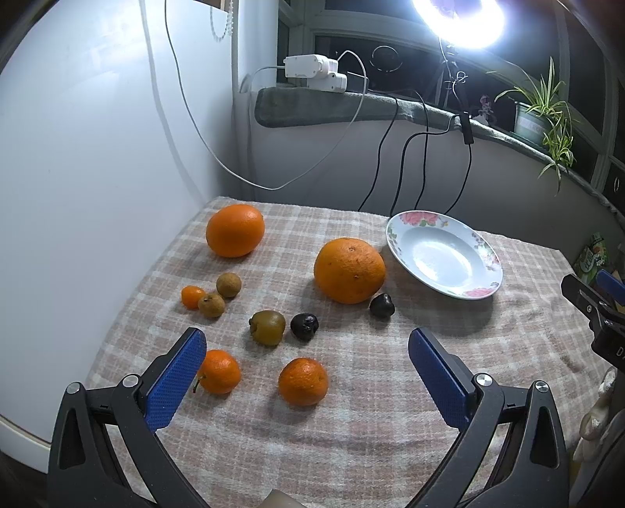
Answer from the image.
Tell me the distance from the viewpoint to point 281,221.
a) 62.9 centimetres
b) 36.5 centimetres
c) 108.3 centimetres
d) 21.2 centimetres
b)
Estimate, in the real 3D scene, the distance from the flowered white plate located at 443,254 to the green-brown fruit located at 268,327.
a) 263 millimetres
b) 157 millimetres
a)
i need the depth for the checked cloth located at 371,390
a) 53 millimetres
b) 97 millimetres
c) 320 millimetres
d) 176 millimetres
d)
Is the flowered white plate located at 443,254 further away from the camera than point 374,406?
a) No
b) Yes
b)
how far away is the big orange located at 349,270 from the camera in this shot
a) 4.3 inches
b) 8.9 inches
b)
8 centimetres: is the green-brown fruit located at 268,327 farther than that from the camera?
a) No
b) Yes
b)
